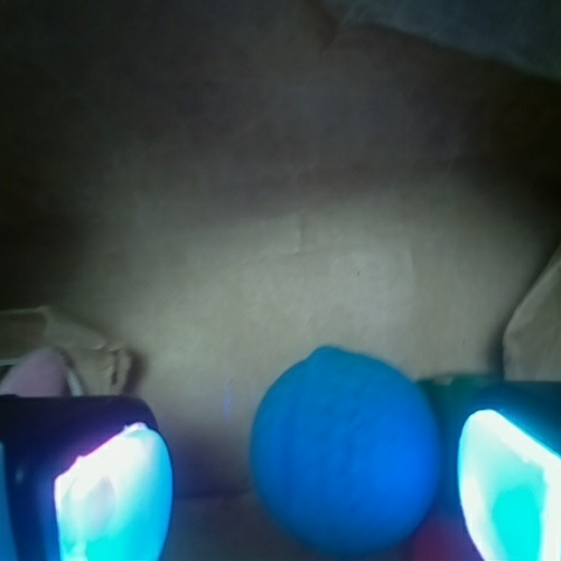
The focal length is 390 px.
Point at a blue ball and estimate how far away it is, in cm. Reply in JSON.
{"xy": [345, 458], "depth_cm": 6.7}
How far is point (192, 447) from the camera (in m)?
0.098
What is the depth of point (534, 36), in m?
0.059
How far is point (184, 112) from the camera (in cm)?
8.7
